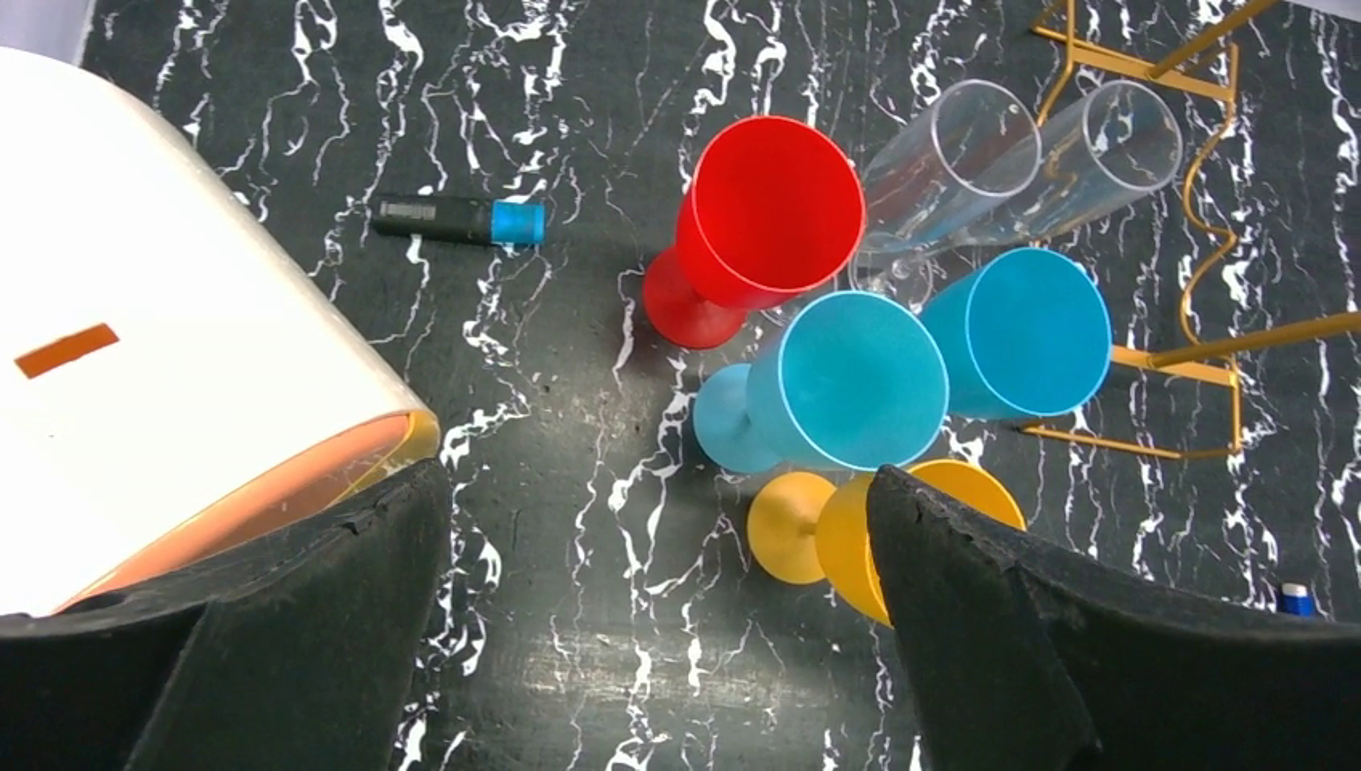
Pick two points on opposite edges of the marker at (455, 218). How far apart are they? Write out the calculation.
Physical size ≈ 10.4 cm
Endpoints: (373, 211), (543, 227)
Size in pixels = sqrt((543 - 373)^2 + (227 - 211)^2) = 171 px
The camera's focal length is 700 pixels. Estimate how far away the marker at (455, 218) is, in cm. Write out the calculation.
Distance = focal length * physical size / size in pixels = 700 * 10.4 / 171 = 42.6 cm
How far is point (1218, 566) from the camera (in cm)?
53.9
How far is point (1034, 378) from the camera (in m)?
0.375
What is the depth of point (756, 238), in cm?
39.3
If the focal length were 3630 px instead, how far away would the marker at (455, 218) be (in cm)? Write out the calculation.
Distance = focal length * physical size / size in pixels = 3630 * 10.4 / 171 = 220.8 cm
